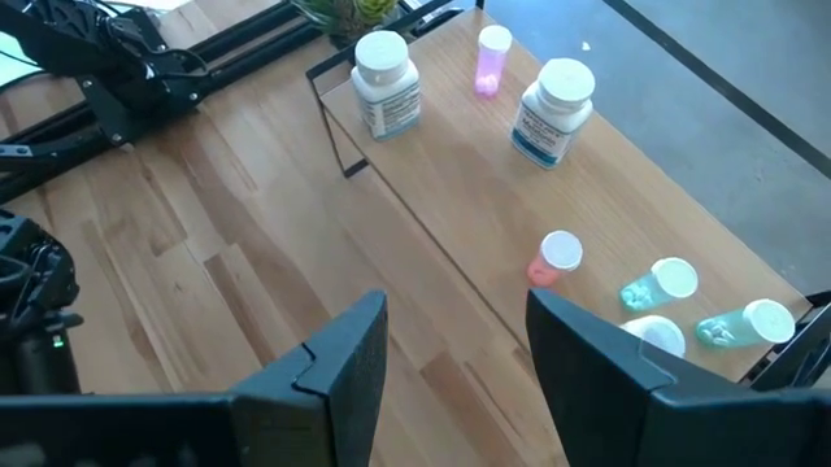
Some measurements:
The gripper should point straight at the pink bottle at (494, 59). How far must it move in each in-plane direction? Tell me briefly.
Jog 4.9 centimeters to the right and 7.0 centimeters up.

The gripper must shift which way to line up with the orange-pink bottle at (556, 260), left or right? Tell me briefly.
Should be right.

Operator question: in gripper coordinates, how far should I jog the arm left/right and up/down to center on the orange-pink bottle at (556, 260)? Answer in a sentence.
The gripper should go 7.6 centimeters to the right and 5.6 centimeters down.

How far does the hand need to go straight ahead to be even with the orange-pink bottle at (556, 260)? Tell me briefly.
Approximately 15.6 centimeters.

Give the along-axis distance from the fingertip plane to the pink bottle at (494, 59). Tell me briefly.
Something like 28.7 centimeters.

